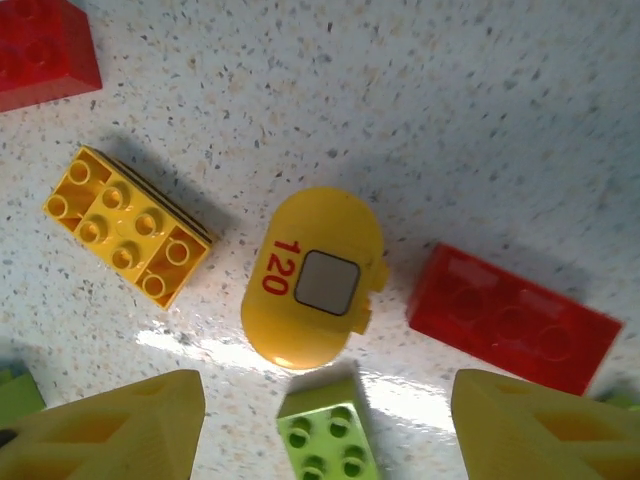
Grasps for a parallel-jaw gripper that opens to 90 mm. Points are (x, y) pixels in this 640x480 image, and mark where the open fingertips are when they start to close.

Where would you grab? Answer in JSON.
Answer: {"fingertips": [[245, 241], [403, 302]]}

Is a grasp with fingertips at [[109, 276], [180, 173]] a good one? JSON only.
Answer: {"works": true}

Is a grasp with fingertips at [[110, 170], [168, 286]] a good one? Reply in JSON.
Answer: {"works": false, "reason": "too_narrow"}

